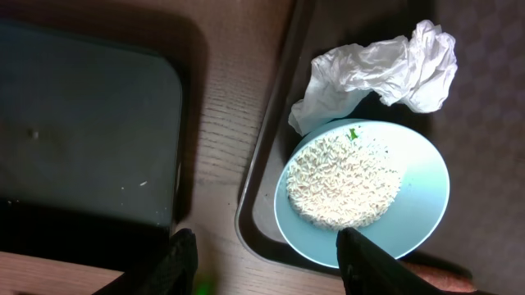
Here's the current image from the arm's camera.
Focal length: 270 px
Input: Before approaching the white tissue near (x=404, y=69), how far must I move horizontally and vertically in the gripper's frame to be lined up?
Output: 3.3 inches to the right, 1.8 inches up
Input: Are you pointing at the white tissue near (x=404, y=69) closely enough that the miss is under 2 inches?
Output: no
